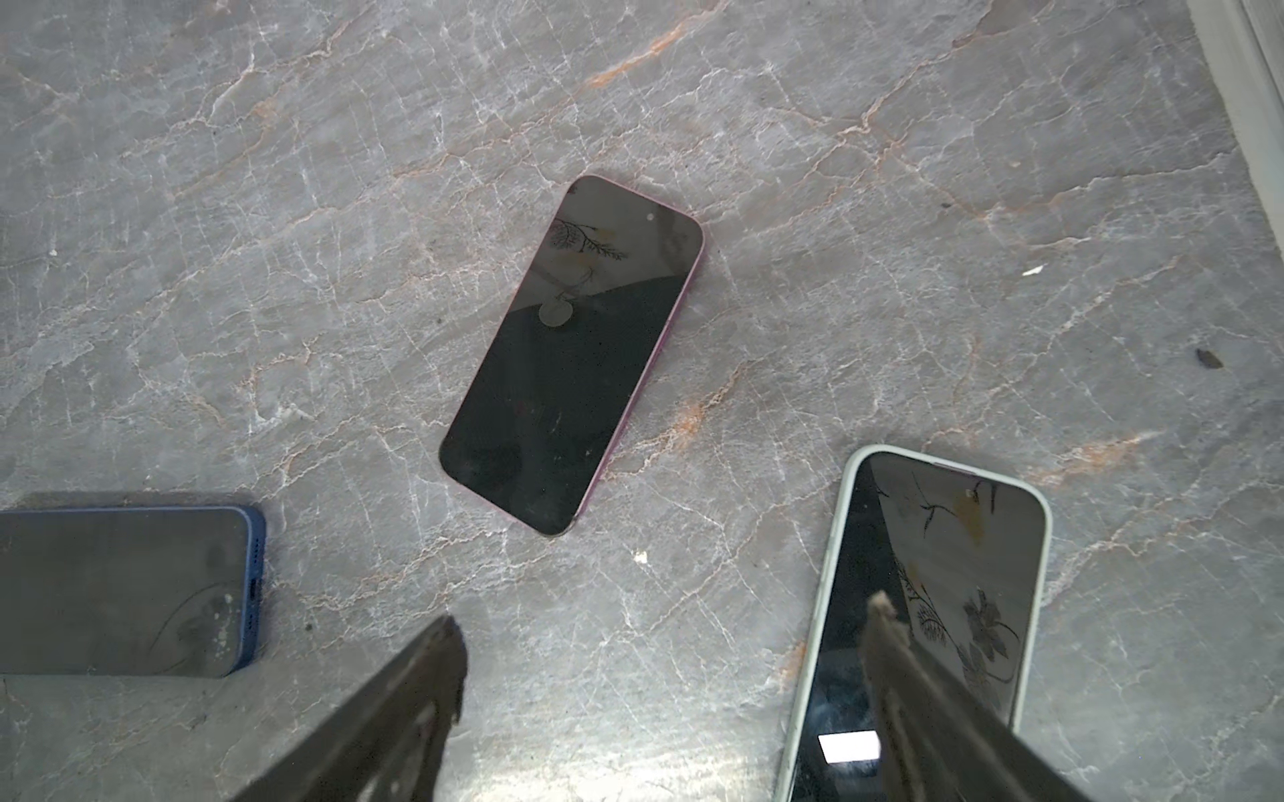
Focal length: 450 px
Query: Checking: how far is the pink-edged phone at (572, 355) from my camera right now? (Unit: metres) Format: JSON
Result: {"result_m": 0.202}
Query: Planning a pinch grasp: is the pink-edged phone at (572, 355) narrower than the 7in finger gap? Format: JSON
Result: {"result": true}
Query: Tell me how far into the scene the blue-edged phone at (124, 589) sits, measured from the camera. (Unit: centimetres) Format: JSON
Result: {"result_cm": 21.1}
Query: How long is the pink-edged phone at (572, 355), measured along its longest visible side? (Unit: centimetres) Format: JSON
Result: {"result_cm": 14.5}
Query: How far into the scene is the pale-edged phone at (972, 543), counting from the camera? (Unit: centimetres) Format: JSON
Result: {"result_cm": 17.4}
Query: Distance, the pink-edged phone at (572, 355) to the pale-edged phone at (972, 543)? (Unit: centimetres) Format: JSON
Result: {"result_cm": 17.5}
